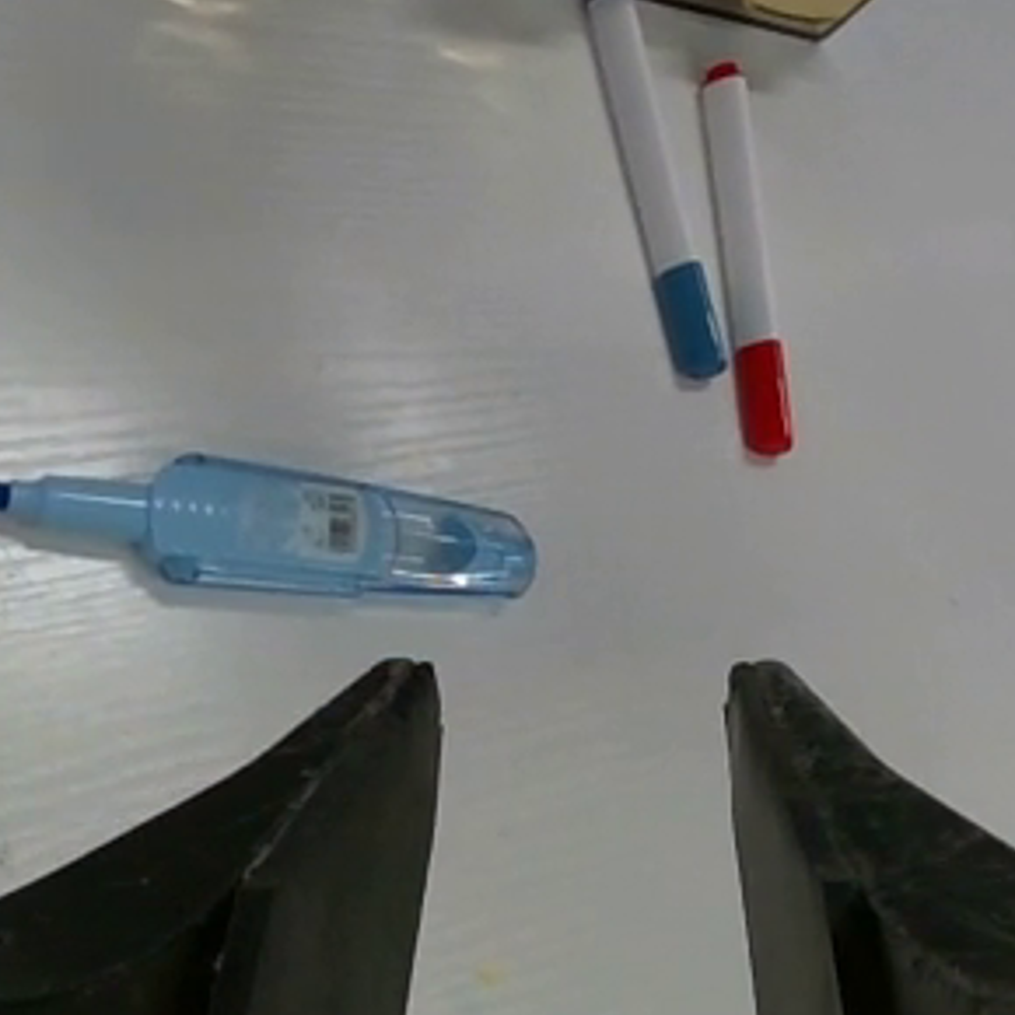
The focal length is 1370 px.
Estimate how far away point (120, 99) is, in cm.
30.4
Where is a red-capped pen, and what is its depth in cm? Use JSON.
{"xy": [757, 358], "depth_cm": 38.0}
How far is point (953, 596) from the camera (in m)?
0.403
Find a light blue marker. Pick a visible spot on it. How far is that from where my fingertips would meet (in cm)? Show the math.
Where the fingertips would meet: pixel (578, 684), depth ≈ 14.9 cm
Light blue marker: pixel (215, 523), depth ≈ 27.4 cm
Ahead = object depth − fingertip depth = 27.4 − 14.9 = 12.5 cm
Right of the fingertips ≈ -7.8 cm
Down from the fingertips ≈ -1.8 cm
Straight-line distance = √(ahead² + right² + down²) = √(12.5² + (-7.8)² + (-1.8)²) = 14.8 cm
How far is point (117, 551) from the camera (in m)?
0.273
